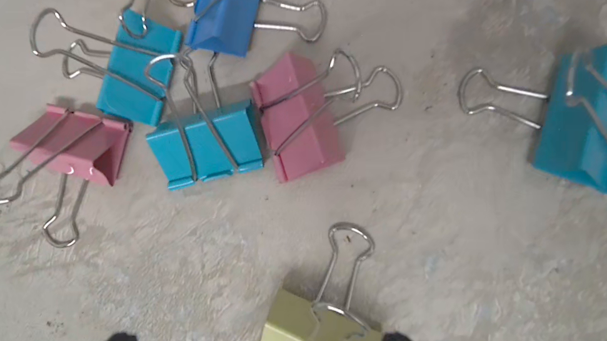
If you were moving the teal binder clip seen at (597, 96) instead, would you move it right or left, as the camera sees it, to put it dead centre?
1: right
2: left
2
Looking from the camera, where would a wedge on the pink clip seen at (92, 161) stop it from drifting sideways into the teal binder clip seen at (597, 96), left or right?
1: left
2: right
2
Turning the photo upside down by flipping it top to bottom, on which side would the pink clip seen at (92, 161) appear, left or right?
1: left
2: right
1
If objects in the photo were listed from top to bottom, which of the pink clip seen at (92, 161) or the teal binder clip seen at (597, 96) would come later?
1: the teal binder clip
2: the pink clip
2
